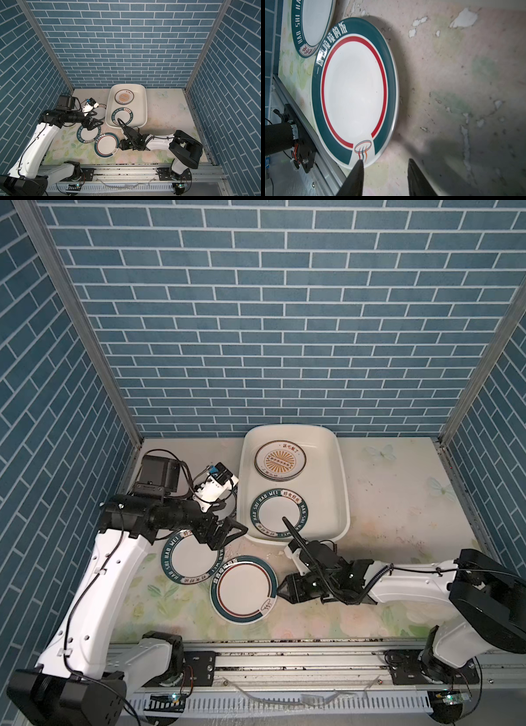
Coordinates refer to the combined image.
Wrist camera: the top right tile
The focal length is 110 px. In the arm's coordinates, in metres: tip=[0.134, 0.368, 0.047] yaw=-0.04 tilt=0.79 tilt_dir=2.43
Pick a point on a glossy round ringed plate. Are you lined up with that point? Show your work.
Glossy round ringed plate: pixel (354, 90)
Spot straight below the gripper: (382, 164)
Error right in the picture ≈ -0.072 m
Error up in the picture ≈ 0.064 m
Picture right, in the arm's axes = (cos(yaw), sin(yaw)) = (cos(-0.04), sin(-0.04)) = (0.999, -0.040)
Picture up, in the arm's axes = (-sin(yaw), cos(yaw)) = (0.040, 0.999)
Move = error right × picture right + error up × picture up = -0.072 × (0.999, -0.040) + 0.064 × (0.040, 0.999) = (-0.069, 0.067) m
New position = tip + move = (0.134, 0.368) + (-0.069, 0.067) = (0.065, 0.435) m
Length of the move = √((-0.069)² + 0.067²) = 0.096 m
Lined up (within 0.02 m)? 0.096 ≥ 0.02, so no
